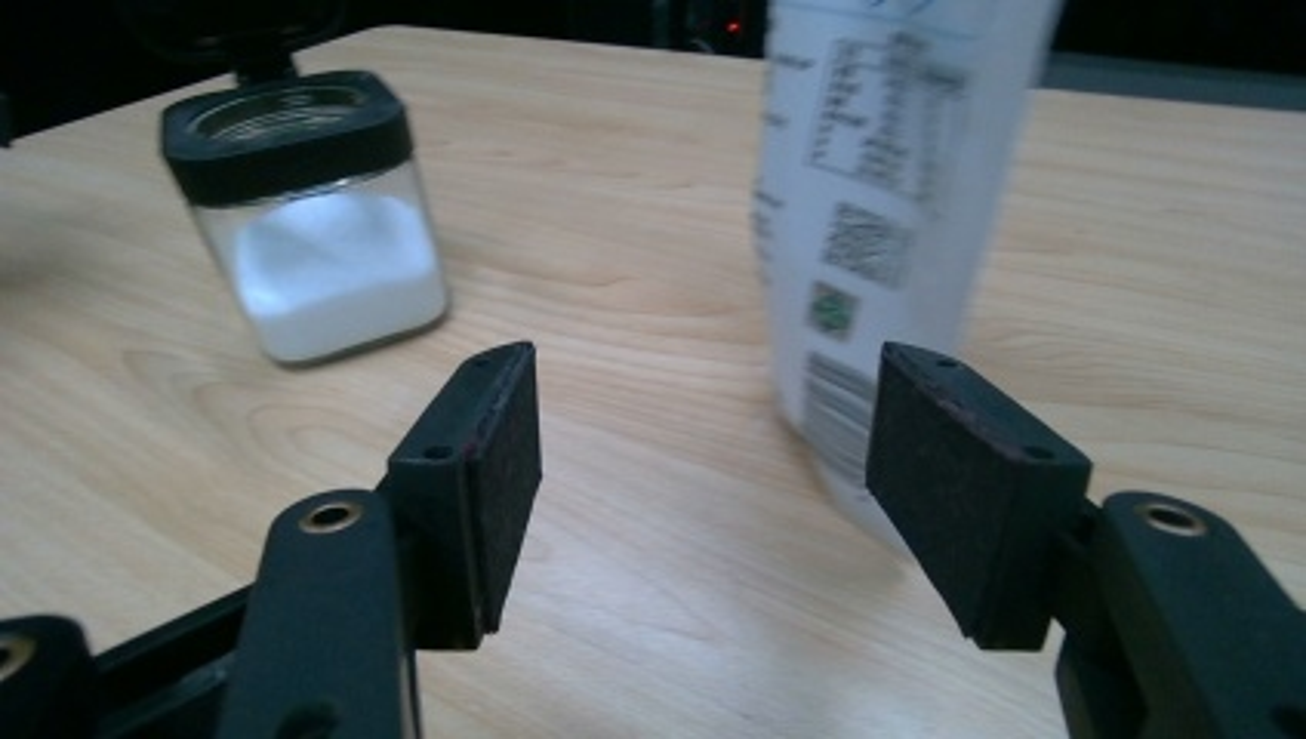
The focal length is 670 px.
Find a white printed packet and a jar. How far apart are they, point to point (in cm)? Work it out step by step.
White printed packet: at (900, 75), depth: about 13.1 cm
Jar: at (287, 149), depth: about 19.8 cm
Gap in the image plane: about 15.8 cm
Depth gap = 19.8 - 13.1 = 6.7 cm
Straight-line distance = sqrt(gap in the image plane^2 + depth gap^2) = sqrt(15.8^2 + 6.7^2) = 17.2 cm
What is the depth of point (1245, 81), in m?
1.253
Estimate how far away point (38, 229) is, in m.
0.348
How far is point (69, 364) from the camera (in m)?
0.253
